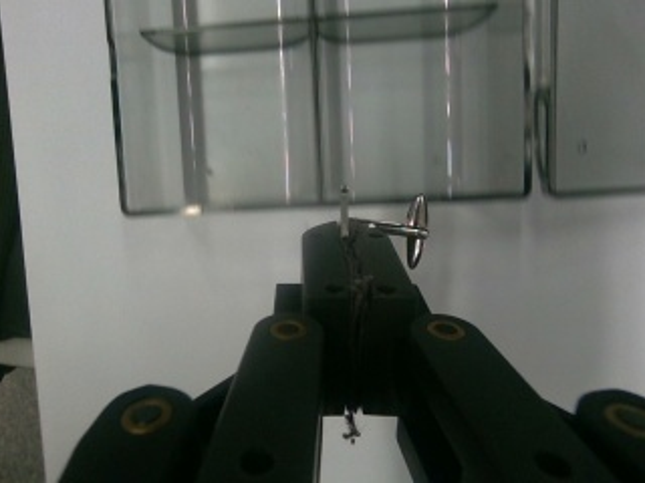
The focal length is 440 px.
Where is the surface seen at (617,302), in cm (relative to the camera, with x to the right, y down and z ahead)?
(11.6, 2.4, 17.8)

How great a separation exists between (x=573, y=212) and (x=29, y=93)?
0.223m

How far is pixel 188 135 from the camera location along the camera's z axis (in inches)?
6.81

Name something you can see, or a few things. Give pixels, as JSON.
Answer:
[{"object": "small silver earring", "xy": [410, 230]}]

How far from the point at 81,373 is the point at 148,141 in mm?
105

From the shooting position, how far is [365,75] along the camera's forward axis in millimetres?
169

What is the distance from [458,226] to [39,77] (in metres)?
0.180

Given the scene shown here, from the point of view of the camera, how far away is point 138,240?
0.585 feet

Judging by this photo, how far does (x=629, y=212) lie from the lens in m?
0.174

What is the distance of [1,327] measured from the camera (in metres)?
0.283

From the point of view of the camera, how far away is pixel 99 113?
17.3 centimetres

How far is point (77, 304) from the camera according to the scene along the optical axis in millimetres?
182

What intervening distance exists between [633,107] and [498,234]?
0.067 m

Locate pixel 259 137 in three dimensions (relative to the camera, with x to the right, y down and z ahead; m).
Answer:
(-0.025, -0.041, 0.173)

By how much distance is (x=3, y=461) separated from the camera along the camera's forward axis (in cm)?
85.0
